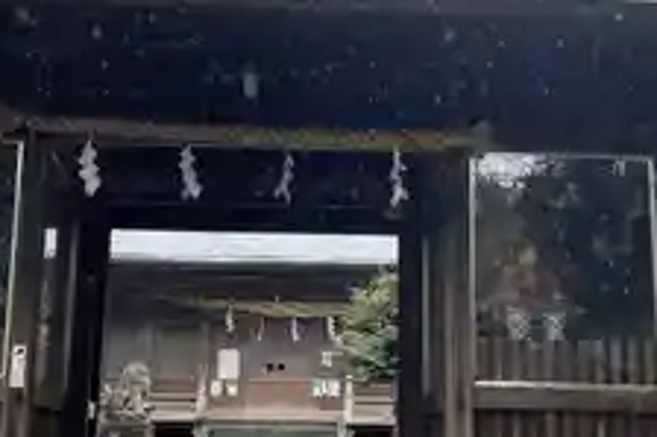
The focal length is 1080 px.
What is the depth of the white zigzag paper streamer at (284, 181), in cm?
754.1
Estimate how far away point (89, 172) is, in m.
6.32
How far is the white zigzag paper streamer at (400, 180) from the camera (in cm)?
676.4
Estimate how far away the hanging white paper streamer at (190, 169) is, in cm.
681.6
